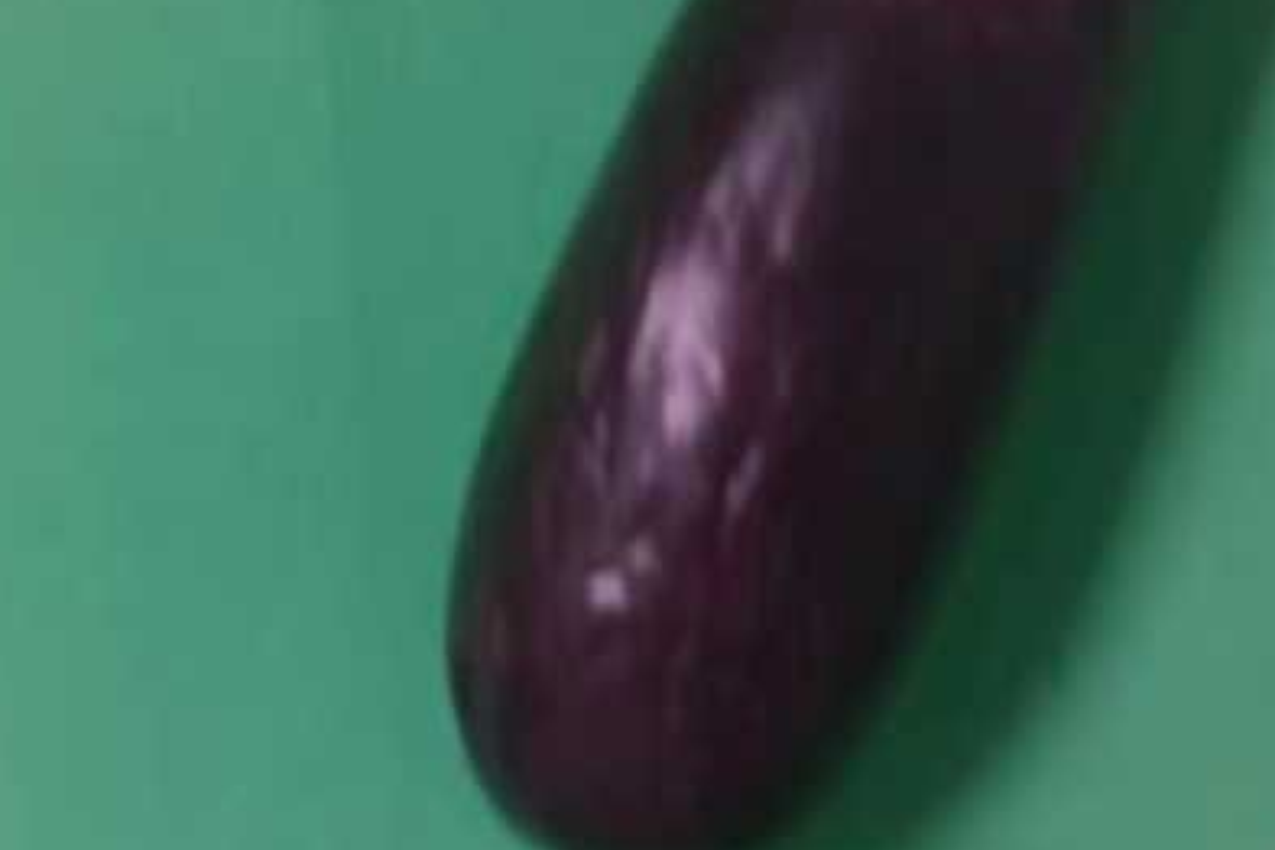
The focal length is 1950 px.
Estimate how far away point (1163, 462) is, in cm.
18.9
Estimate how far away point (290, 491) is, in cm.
20.7
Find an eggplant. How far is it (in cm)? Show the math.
Location: (770, 352)
Endpoints: (618, 137), (1039, 315)
Size in pixels = sqrt((1039 - 618)^2 + (315 - 137)^2) = 457 px
True size: about 3.9 cm
Distance from the camera = focal length * true size / size in pixels = 1950 * 3.9 / 457 = 16.6 cm
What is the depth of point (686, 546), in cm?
16.3
